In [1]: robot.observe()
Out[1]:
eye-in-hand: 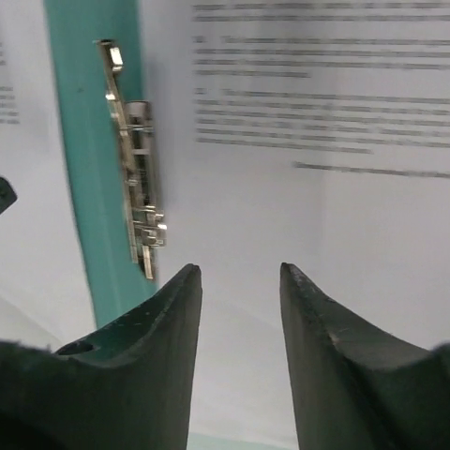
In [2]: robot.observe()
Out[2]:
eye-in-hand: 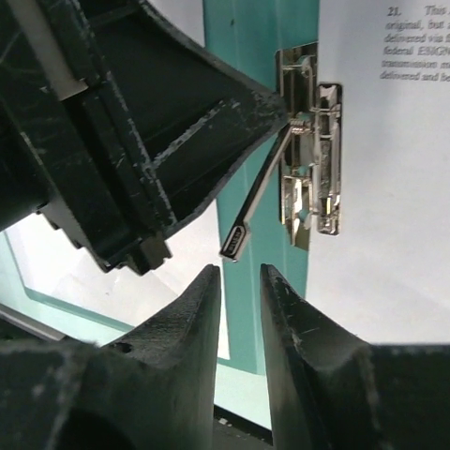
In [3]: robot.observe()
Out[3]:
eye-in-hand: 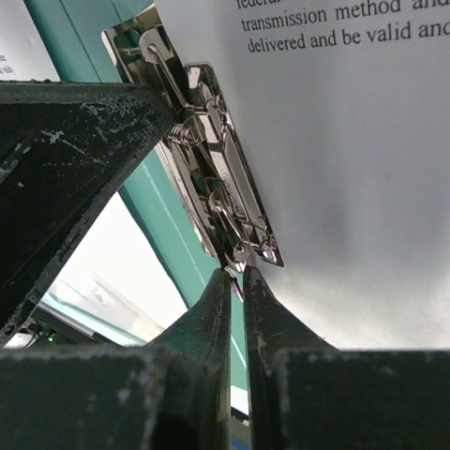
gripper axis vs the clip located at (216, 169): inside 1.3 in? no
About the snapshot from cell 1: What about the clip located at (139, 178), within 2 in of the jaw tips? no
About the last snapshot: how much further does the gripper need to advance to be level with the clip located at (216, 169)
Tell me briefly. Estimated 0.3 in.
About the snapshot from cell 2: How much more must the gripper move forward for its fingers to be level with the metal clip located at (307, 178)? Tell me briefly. 2.2 in.
